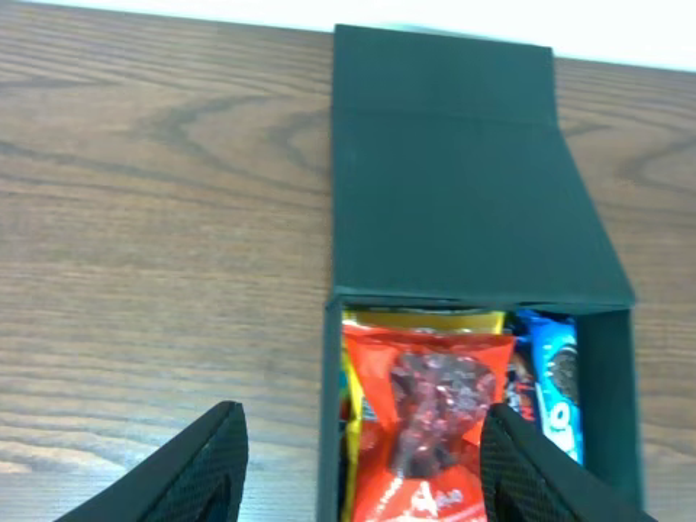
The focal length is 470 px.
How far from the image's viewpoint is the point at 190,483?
0.069 metres

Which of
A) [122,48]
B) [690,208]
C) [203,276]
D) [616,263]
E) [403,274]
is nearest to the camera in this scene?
[403,274]

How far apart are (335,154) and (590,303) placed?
20.5 cm

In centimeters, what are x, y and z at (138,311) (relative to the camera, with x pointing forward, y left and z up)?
(34.7, 15.3, -3.7)

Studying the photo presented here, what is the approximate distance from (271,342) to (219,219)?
10.3 centimetres

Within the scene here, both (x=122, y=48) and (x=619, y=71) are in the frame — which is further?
(x=619, y=71)

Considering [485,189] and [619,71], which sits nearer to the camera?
[485,189]

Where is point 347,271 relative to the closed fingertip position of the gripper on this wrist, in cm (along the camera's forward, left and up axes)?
(19.6, 0.2, 2.7)

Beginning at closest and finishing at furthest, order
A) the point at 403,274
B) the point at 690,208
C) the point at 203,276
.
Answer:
the point at 403,274 < the point at 203,276 < the point at 690,208

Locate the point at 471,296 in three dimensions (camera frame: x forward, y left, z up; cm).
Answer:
(29.2, -7.7, -2.2)

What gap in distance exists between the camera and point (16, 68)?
0.372 meters

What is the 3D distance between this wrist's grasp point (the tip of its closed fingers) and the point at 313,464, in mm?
270

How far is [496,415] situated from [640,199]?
40.6 cm

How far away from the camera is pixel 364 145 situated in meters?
0.363

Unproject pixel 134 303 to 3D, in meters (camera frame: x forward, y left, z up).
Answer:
(0.348, 0.156, -0.031)

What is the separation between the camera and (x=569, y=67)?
42.7cm

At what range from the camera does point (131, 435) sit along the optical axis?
33.1cm

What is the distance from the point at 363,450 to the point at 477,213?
0.578 feet

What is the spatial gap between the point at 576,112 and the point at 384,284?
10.62 inches

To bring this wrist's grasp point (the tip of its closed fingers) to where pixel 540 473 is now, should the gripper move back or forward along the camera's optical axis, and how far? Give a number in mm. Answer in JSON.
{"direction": "back", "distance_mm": 30}

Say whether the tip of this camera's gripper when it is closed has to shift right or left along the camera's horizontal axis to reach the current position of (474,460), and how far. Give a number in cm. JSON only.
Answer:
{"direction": "right", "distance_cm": 7.4}

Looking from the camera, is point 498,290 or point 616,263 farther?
point 616,263

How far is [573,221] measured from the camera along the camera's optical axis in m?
0.338

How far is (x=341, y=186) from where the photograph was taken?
334 mm

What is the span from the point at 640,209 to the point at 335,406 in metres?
0.323

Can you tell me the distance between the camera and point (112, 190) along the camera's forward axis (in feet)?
1.186

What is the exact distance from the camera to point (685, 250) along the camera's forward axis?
404mm
